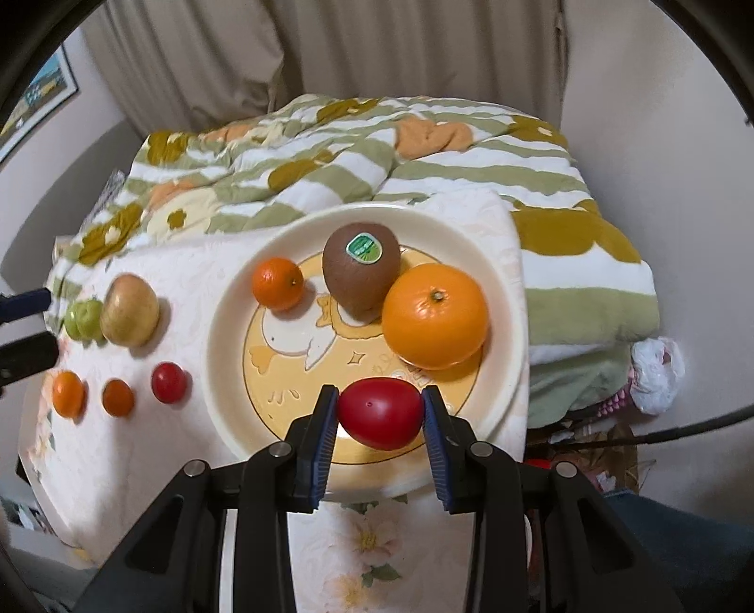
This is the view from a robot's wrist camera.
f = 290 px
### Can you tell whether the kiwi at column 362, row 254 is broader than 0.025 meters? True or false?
True.

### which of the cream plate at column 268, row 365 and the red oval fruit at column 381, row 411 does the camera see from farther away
The cream plate.

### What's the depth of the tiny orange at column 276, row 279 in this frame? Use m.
~0.182 meters.

